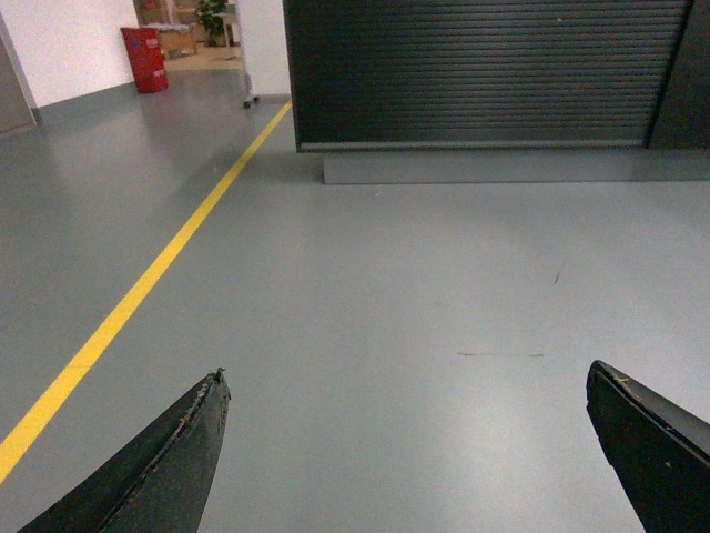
The distance from the camera to pixel (103,320) is 3.6 feet.
distance from pixel (164,475) to pixel (626,29) is roughly 6.1 feet
Along the camera's viewing axis, pixel (10,430) is 2.7 feet out.
In this photo, of pixel (164,475) and pixel (447,112), the one closer to the camera is pixel (164,475).
